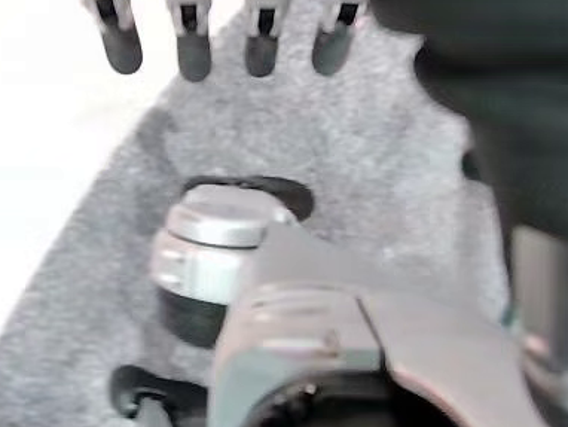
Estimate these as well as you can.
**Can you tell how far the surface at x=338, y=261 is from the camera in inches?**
roughly 7.8 in

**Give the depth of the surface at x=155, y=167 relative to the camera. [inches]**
roughly 26.2 in

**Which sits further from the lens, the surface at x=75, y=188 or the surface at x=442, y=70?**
the surface at x=75, y=188

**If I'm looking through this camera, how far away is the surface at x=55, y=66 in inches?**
roughly 24.6 in

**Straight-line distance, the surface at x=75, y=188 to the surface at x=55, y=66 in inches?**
roughly 7.0 in

